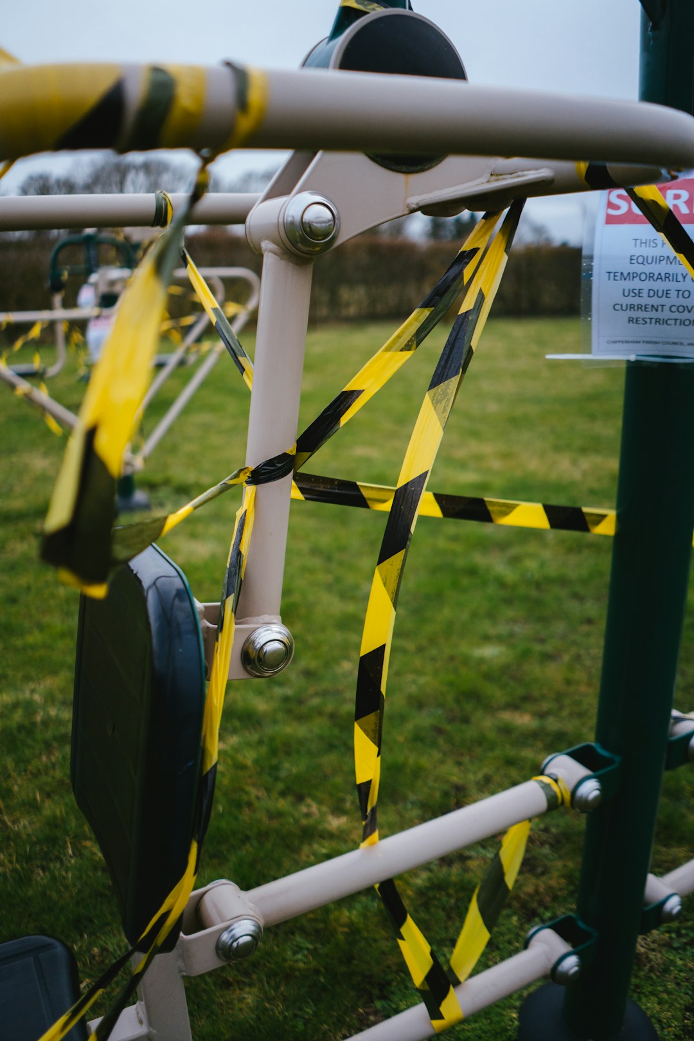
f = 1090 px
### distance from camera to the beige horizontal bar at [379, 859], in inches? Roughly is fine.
Its depth is about 46 inches.

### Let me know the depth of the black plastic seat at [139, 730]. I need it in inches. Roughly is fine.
The black plastic seat at [139, 730] sits about 41 inches away.

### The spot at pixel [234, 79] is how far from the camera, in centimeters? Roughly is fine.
Roughly 73 centimeters.

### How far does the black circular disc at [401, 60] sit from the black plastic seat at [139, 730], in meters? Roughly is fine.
Just about 0.67 meters.

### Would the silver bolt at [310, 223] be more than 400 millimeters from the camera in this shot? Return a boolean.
True

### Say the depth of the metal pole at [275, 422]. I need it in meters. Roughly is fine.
Approximately 1.06 meters.

